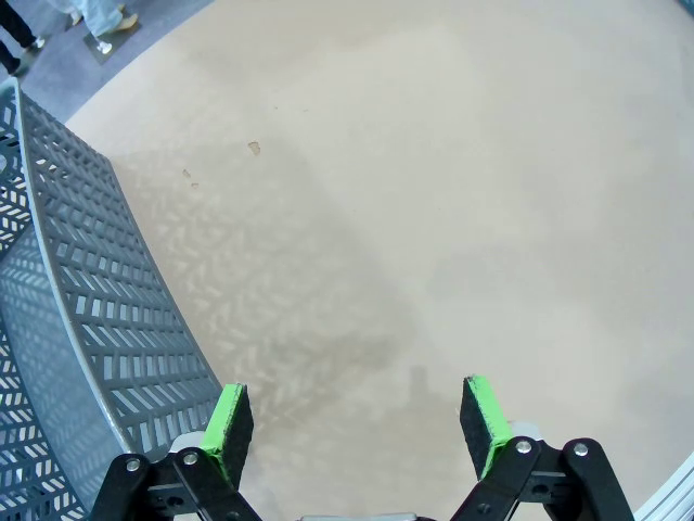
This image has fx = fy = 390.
1. Camera distance of the spot at [113, 287]? (Unit: mm)
202
2. Say whether the spot at [625, 100] sits closer to the lens than the spot at [153, 442] does. Write 1 for yes and 0 for no.
0
3. i need the depth for the spot at [58, 293]
(Unit: mm)
144
4. What's the depth of the spot at [540, 277] in this frame? (Unit: mm)
237
5. Roughly how far is the spot at [113, 287] from the spot at [346, 479] in the actual scene? (Unit: mm)
190
6. Which is the more faraway one, the spot at [346, 479] or the spot at [228, 96]?
spot at [228, 96]
